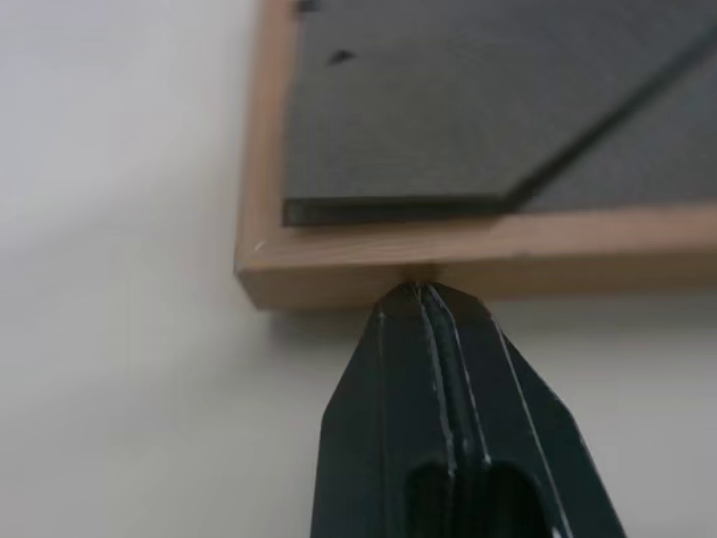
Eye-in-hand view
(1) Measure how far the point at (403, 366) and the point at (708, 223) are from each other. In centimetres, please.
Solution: 6.1 centimetres
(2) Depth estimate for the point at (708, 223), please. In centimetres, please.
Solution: 8.7 centimetres
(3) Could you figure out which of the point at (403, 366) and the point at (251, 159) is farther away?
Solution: the point at (251, 159)
